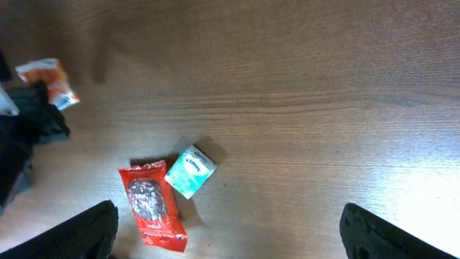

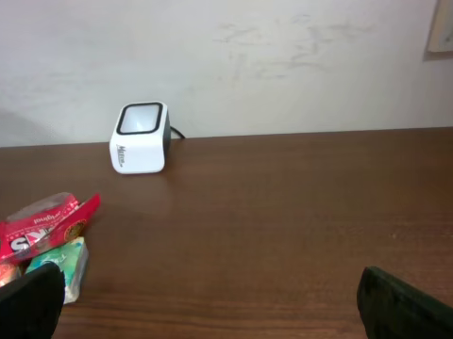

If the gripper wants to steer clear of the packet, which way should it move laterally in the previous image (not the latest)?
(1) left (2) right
(2)
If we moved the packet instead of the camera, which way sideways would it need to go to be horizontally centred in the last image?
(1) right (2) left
(1)
